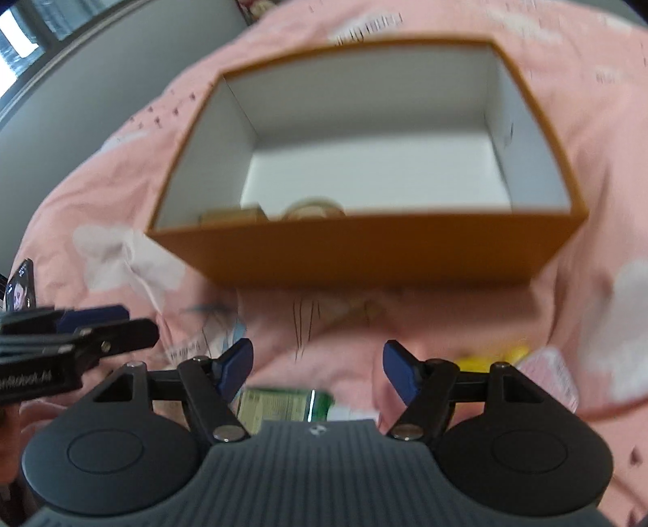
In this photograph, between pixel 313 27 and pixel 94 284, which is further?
pixel 313 27

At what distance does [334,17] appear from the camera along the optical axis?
46.4cm

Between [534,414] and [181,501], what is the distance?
7.7 cm

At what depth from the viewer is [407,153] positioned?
0.980 ft

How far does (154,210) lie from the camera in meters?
0.20

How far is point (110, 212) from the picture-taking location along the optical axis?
0.985ft

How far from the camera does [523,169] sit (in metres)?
0.20

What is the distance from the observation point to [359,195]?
29.3 cm

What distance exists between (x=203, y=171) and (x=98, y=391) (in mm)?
243

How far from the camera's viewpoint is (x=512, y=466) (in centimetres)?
4.1

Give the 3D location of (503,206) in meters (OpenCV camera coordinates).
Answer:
(0.176, -0.064, 0.246)

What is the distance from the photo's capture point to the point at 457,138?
28.8 cm

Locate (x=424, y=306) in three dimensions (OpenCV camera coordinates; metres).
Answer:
(0.086, 0.027, 0.235)

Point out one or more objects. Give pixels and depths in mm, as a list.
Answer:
- green packet [283, 408]: 214 mm

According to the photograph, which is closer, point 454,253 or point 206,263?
point 454,253

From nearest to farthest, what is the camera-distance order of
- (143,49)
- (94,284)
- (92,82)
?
(94,284), (92,82), (143,49)

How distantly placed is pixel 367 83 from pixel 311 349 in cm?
27.3

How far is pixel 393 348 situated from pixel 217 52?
833 mm
